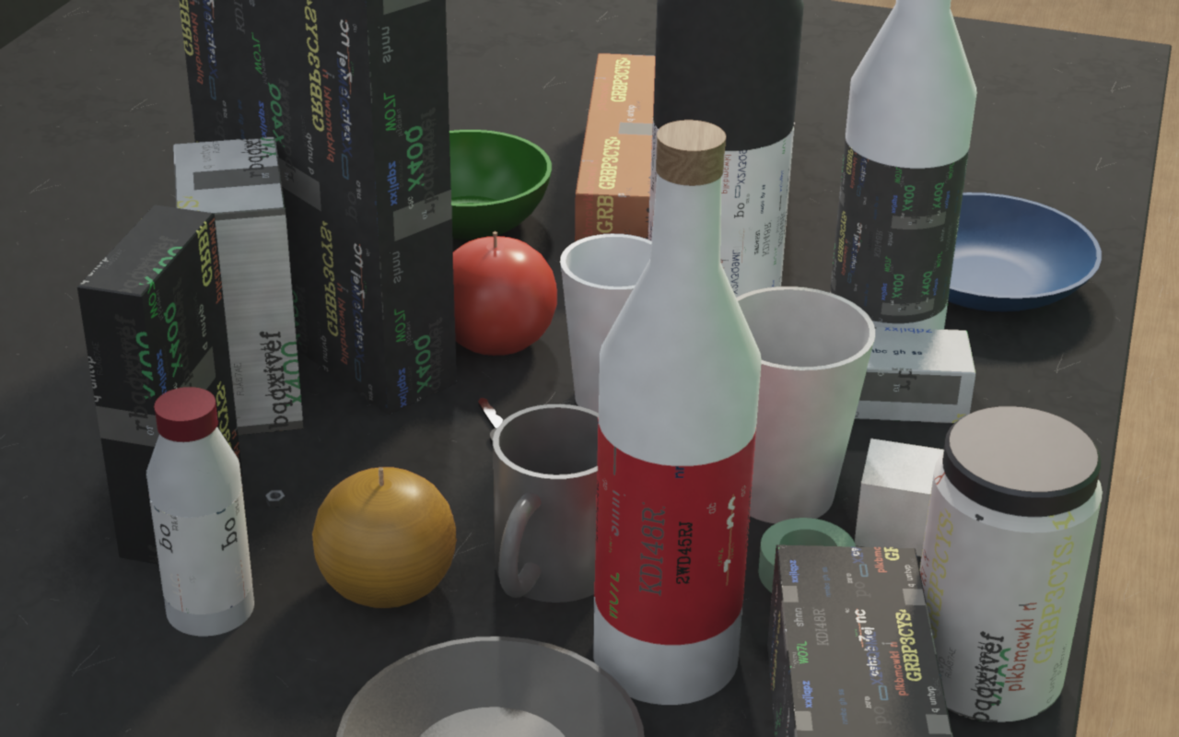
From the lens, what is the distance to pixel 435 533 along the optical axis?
984mm

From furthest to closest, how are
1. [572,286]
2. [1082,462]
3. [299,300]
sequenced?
[299,300] > [572,286] > [1082,462]

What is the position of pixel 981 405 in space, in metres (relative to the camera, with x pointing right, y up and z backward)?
(0.247, -0.024, -1.185)

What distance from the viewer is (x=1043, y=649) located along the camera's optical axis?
0.917 m

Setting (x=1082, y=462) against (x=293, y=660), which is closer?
(x=1082, y=462)

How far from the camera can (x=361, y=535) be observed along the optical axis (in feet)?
3.187

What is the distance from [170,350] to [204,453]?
0.074m

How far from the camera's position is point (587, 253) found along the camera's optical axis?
115.6 cm

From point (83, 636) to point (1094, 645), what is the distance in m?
1.460

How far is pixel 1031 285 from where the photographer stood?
1303 mm

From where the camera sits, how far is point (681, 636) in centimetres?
92.9

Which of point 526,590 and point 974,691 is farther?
point 526,590

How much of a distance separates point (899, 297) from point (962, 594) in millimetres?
313

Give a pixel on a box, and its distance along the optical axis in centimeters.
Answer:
[154,351], 96.6 centimeters

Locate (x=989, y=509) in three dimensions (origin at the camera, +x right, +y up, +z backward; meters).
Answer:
(0.187, -0.066, -0.879)

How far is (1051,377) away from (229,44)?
22.06 inches

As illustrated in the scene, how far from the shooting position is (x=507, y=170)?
1.398 m

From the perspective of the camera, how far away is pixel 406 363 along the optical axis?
3.797 feet
